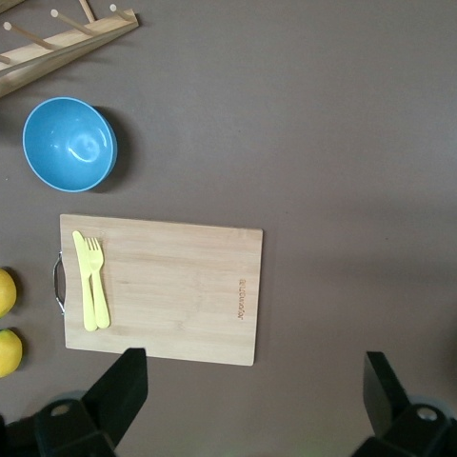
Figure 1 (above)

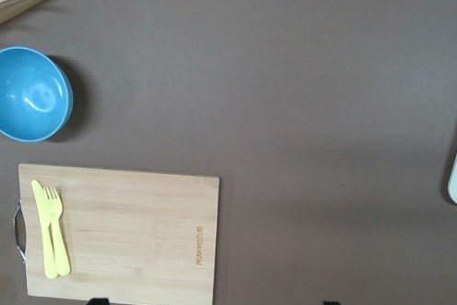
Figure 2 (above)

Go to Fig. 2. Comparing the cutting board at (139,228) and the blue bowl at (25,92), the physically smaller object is the blue bowl.
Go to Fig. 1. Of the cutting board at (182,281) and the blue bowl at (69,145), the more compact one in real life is the blue bowl.
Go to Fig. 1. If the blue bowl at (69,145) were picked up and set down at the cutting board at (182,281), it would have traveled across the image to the right.
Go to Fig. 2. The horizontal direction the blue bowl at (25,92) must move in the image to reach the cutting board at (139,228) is right.
